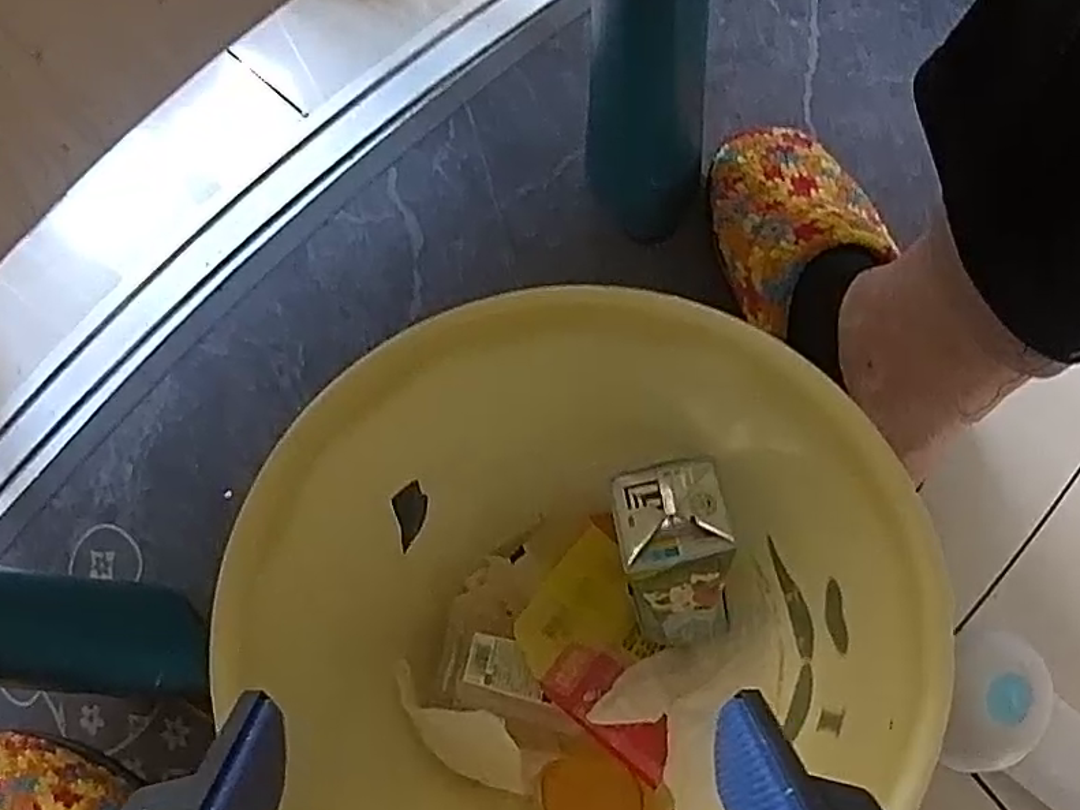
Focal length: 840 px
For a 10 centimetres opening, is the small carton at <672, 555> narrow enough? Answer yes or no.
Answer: yes
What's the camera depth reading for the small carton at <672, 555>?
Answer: 32.1 centimetres
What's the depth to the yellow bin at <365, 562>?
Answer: 33.2 centimetres
